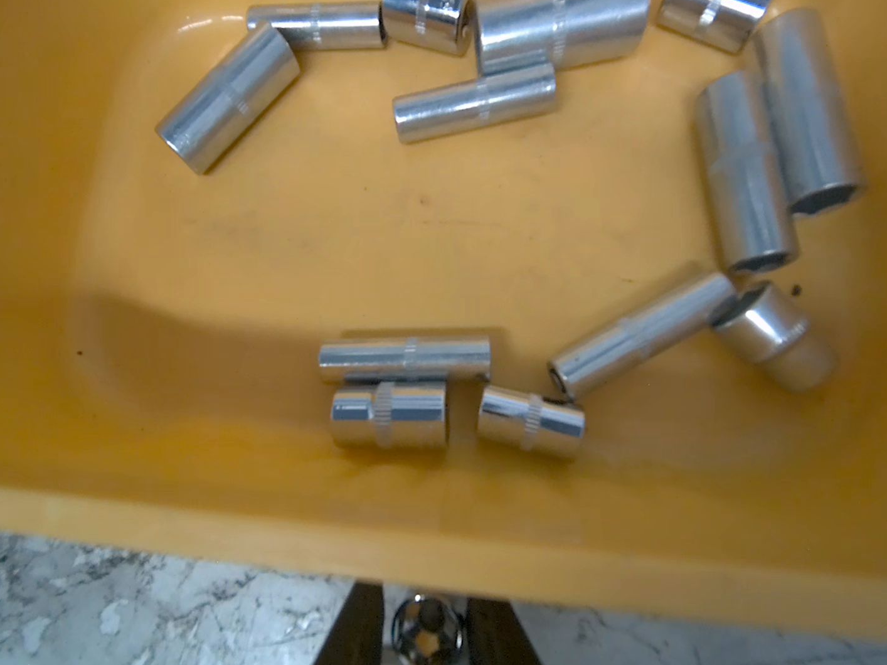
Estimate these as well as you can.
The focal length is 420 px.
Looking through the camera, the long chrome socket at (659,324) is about 10.5 centimetres away.
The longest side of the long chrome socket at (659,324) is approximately 4.9 centimetres.
